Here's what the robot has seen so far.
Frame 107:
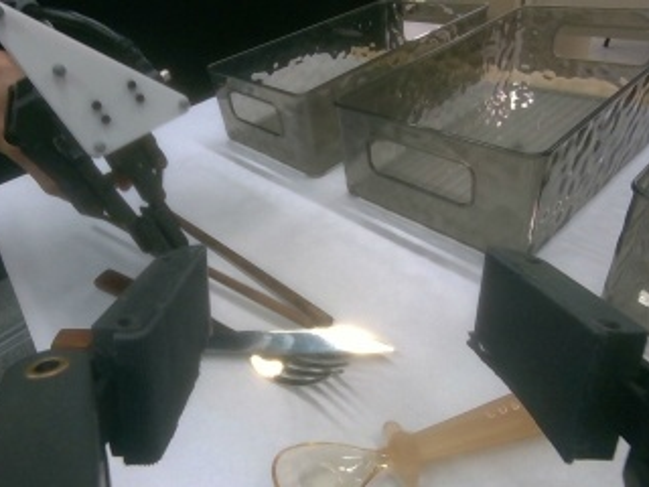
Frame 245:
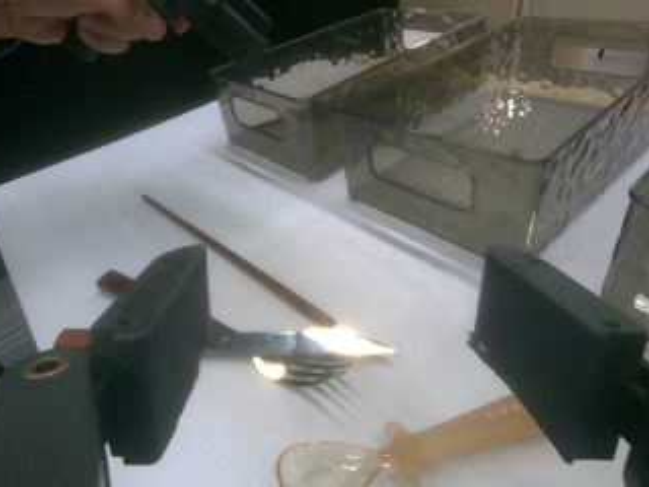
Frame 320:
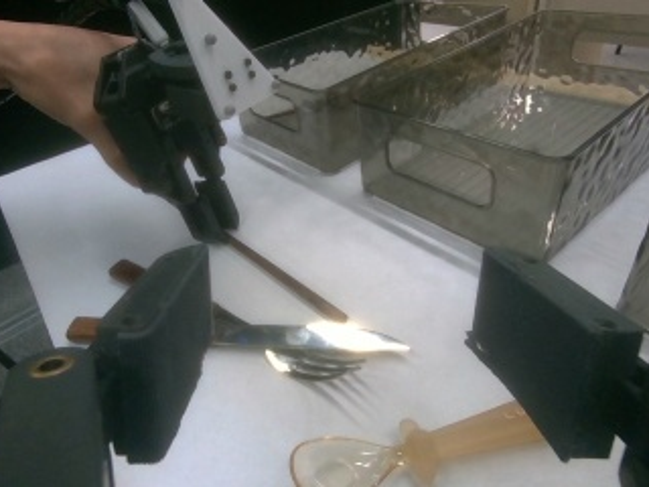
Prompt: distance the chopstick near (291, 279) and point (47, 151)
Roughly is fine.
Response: 128 cm

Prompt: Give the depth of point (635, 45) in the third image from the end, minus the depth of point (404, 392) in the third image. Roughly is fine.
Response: 17 cm

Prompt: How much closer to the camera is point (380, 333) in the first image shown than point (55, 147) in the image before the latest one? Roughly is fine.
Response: 97 cm

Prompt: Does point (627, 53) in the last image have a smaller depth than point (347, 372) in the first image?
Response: no

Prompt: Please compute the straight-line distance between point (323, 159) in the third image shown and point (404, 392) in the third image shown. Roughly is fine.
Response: 22 cm

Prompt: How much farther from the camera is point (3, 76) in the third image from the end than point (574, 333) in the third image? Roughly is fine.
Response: 17 cm

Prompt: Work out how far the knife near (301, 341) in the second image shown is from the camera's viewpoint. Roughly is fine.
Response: 25 cm

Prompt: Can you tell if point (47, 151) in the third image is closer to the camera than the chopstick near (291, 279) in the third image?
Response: no

